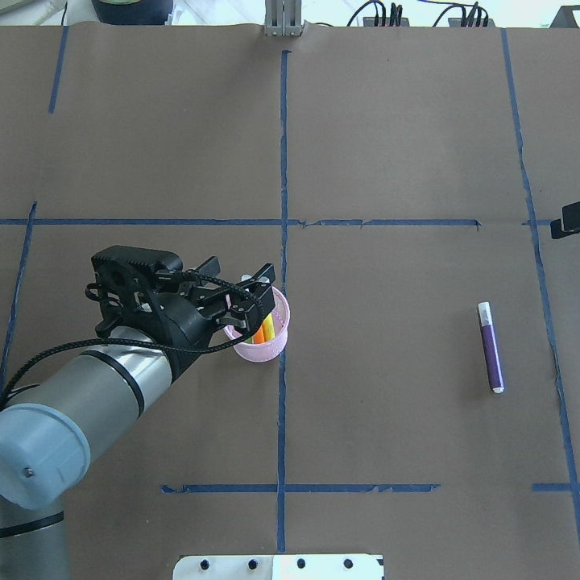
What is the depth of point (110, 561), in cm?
72.6
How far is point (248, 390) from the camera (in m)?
0.803
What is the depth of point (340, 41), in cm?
103.2
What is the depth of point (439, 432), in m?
0.788
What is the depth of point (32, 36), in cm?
102.9
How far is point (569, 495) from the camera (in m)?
0.759
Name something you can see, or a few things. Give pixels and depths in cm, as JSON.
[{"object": "orange black connector strip", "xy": [376, 21], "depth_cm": 113.0}, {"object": "aluminium frame post", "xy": [281, 18], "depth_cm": 99.2}]
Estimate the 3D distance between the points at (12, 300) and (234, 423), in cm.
38.9
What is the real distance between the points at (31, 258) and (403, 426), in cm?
61.2
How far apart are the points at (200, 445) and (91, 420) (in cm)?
36.0
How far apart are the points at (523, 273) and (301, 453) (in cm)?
43.5
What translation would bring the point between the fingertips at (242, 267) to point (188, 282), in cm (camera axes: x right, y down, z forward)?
-5.4, 1.8, -5.2
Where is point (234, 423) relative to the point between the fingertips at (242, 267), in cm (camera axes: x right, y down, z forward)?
-2.3, 21.2, 12.7
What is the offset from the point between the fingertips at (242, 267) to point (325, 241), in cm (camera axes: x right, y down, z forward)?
10.8, -5.1, 23.1
